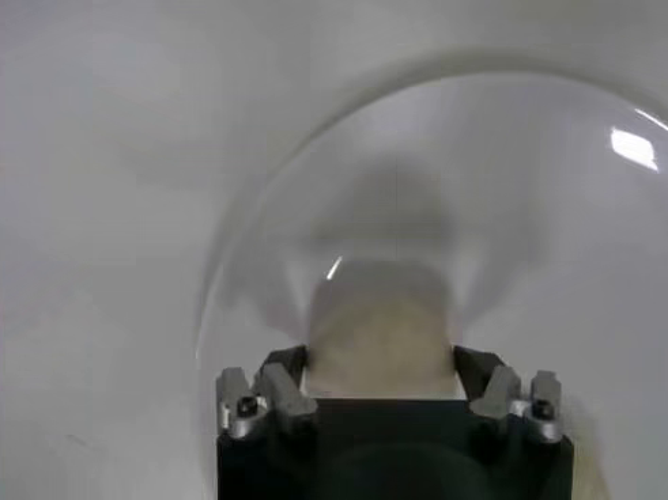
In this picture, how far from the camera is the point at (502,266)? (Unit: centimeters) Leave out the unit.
24.4
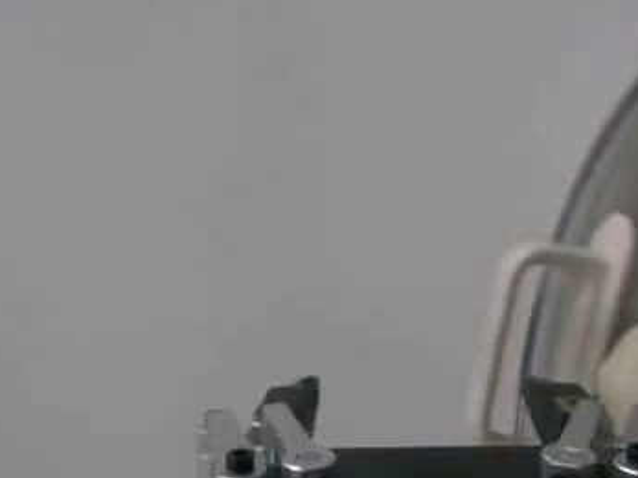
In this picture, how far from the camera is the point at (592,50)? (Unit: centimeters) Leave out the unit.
54.7
